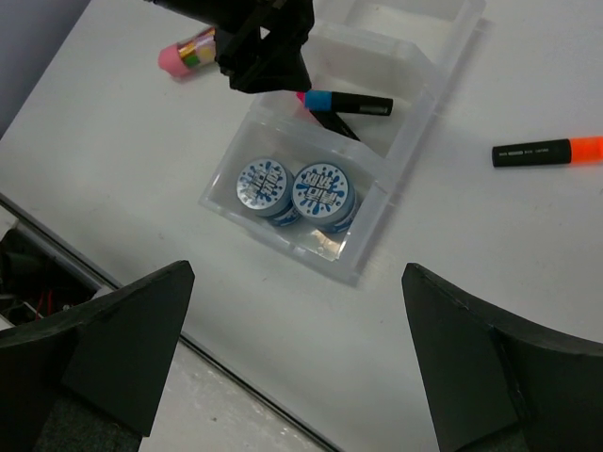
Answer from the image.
The orange-capped marker @ x=546, y=151 and the spot at x=39, y=200: distance?
1: 479 millimeters
2: 704 millimeters
3: 326 millimeters
2
How far does the orange-capped marker @ x=546, y=151 lie from the point of view of this shot?
1: 863 millimeters
2: 387 millimeters
3: 578 millimeters
2
Tell me whether the pink tube @ x=188, y=49 is closer to the camera than the spot at x=37, y=80.
1: No
2: Yes
2
